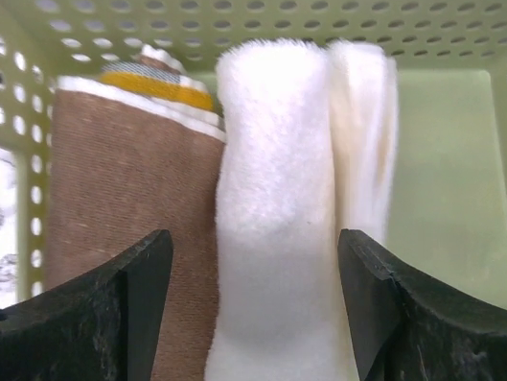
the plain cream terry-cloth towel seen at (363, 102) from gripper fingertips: 74 mm
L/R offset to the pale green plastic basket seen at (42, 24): 95 mm left
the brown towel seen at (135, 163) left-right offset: 53 mm left
